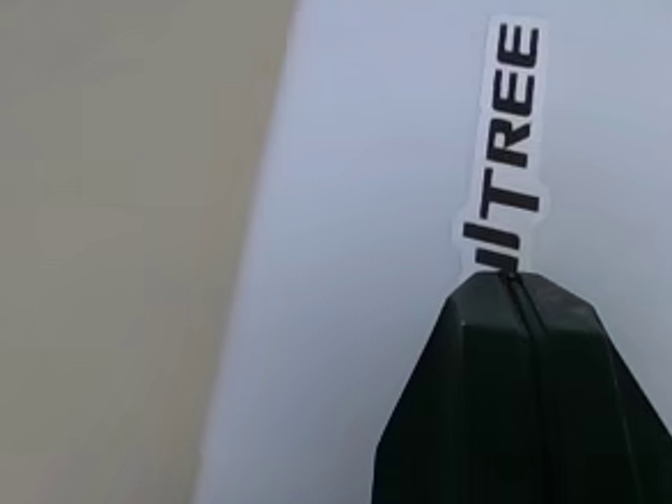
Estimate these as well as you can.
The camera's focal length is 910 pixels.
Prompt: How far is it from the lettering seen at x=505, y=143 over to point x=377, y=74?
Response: 25 mm.

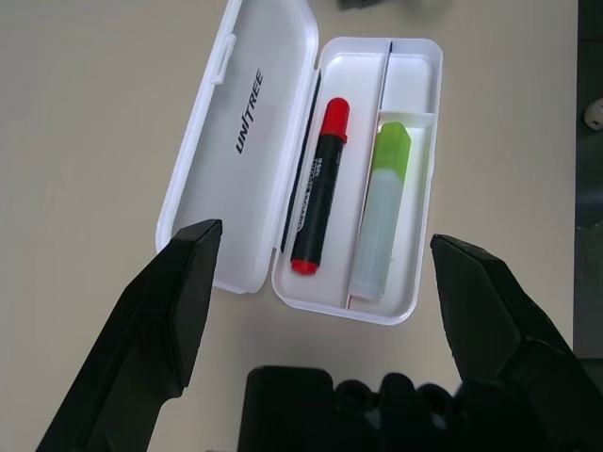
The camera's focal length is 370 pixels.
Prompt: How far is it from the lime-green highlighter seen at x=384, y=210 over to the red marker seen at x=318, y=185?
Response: 44 mm.

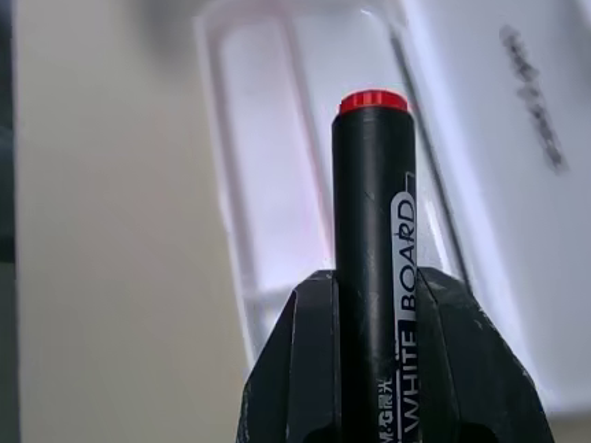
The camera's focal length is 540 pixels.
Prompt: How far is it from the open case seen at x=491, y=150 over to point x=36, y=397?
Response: 182 mm.

